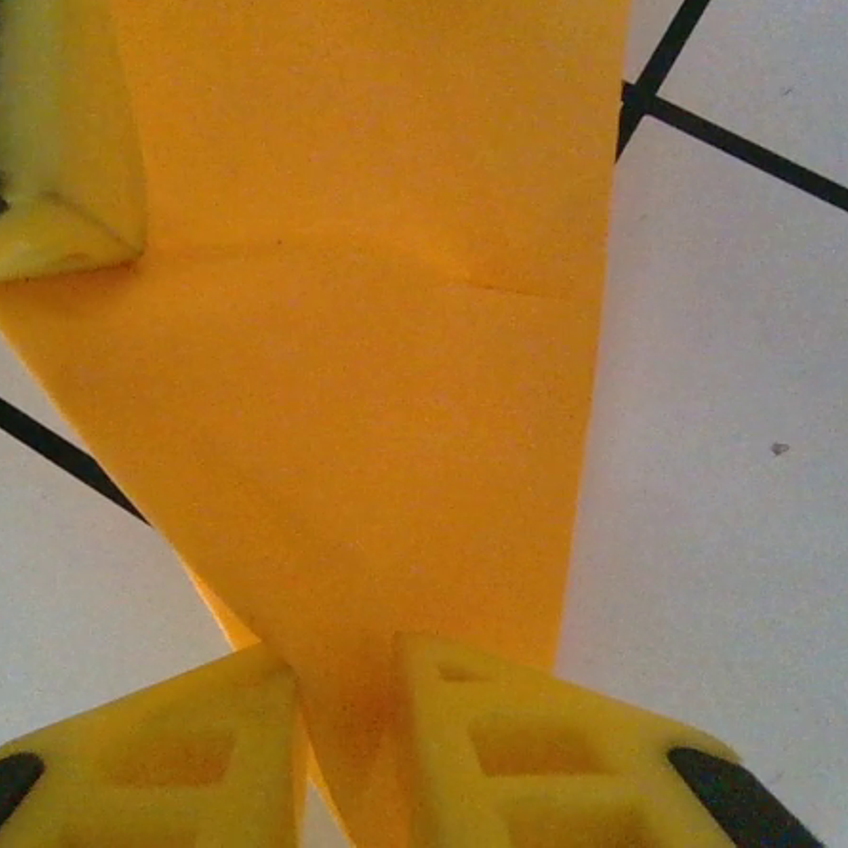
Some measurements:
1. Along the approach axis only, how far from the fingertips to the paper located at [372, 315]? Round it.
4 cm
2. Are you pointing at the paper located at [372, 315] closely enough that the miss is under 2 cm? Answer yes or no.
no
